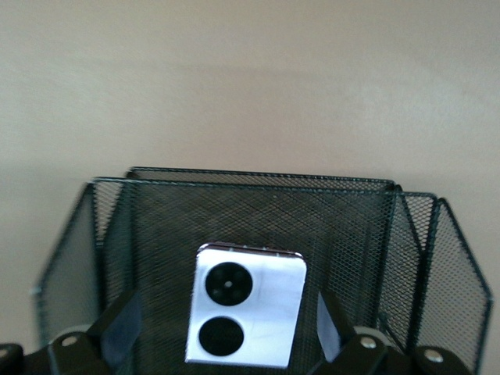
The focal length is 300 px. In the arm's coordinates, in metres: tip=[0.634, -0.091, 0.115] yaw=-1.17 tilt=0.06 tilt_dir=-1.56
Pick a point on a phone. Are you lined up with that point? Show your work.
Phone: pixel (246, 305)
Where the gripper would land: (232, 273)
Error right in the picture ≈ 0.008 m
Error up in the picture ≈ -0.024 m
Picture right, in the arm's axes = (cos(yaw), sin(yaw)) = (cos(-1.17), sin(-1.17)) = (0.390, -0.921)
Picture up, in the arm's axes = (-sin(yaw), cos(yaw)) = (0.921, 0.390)
Move = error right × picture right + error up × picture up = 0.008 × (0.390, -0.921) + (-0.024) × (0.921, 0.390) = (-0.019, -0.017) m
Target = tip + move = (0.634, -0.091) + (-0.019, -0.017) = (0.615, -0.108) m
Length of the move = √((-0.019)² + (-0.017)²) = 0.025 m
Lined up (within 0.02 m)? 0.025 ≥ 0.02, so no
